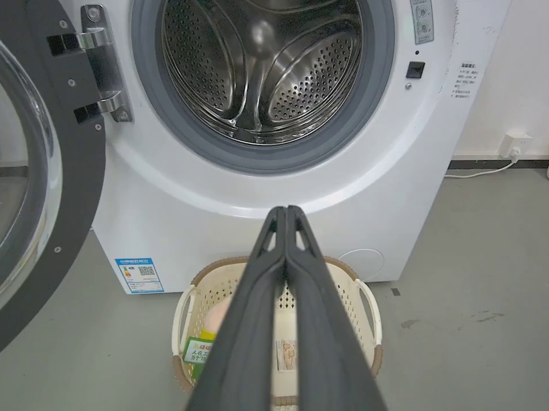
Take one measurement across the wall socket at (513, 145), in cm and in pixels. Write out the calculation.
Physical size ≈ 11.4 cm
Edge pixels: (500, 145), (530, 145)
Apparent size = 530 − 500 = 30 px
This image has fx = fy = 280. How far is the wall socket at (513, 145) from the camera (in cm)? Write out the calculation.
Distance = focal length × physical size ÷ apparent size = 280 × 11.4 ÷ 30 = 106.4 cm
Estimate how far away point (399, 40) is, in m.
0.359
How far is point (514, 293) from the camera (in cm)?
65.2
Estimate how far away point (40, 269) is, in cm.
30.4
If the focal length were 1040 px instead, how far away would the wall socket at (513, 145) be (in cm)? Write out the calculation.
Distance = focal length × physical size ÷ apparent size = 1040 × 11.4 ÷ 30 = 395.2 cm
